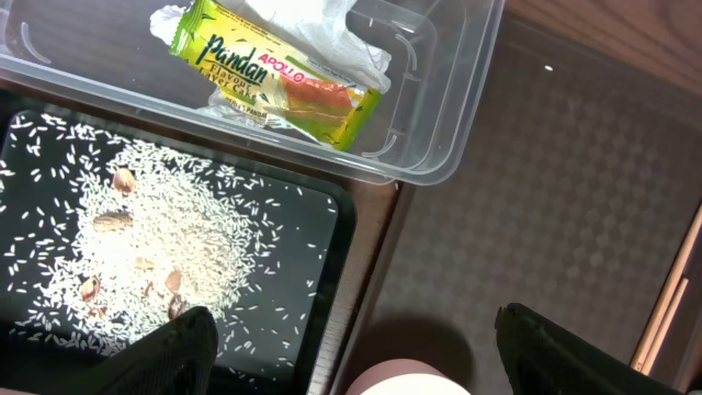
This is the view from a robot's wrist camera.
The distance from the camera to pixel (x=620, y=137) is thirty-two centimetres.
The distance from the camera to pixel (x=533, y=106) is thirty-one centimetres.
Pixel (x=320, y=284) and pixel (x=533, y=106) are twenty-four centimetres apart.
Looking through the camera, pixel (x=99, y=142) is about twenty-six centimetres away.
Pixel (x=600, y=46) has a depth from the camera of thirty-one centimetres.
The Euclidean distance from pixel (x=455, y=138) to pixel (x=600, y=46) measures twenty-three centimetres.
